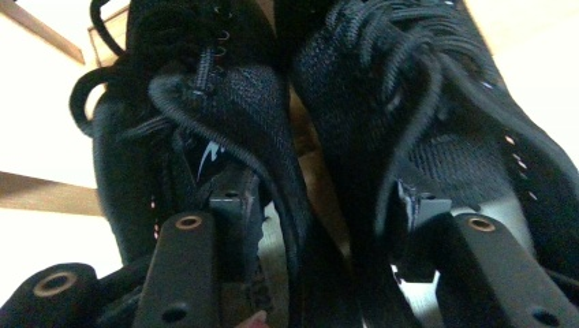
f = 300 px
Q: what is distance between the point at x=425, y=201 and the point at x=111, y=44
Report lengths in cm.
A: 26.3 centimetres.
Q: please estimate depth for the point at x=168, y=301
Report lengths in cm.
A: 5.1 centimetres.
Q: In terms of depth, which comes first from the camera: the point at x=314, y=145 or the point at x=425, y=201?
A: The point at x=425, y=201.
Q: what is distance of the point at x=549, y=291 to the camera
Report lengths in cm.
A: 5.2 centimetres.
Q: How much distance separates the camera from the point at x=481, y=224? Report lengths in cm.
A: 7.1 centimetres.
